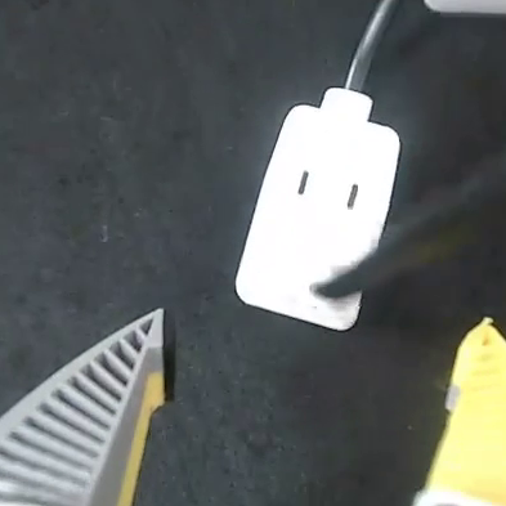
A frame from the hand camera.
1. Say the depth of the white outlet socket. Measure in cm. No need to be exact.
13
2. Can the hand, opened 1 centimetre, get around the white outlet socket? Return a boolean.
False
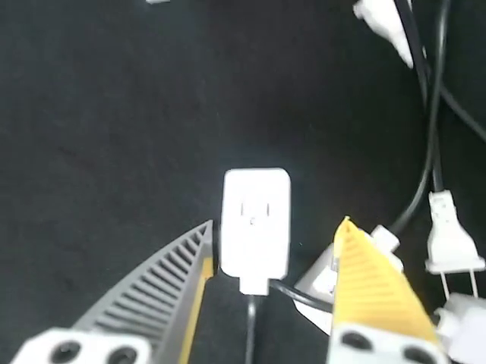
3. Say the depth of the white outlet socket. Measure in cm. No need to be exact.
12
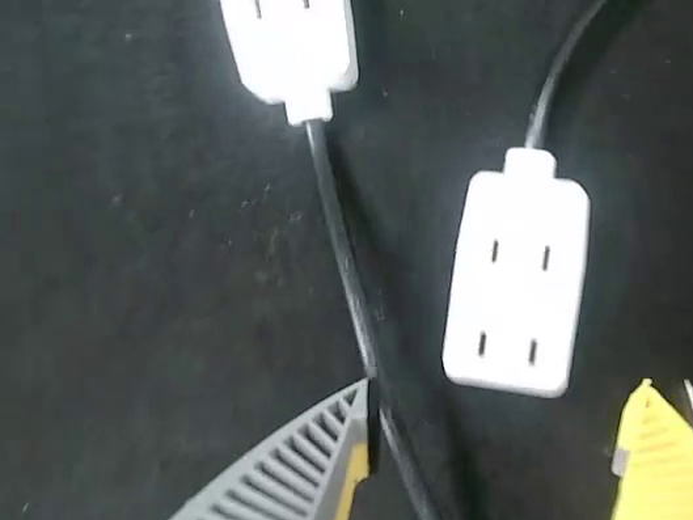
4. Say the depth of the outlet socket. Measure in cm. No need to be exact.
13
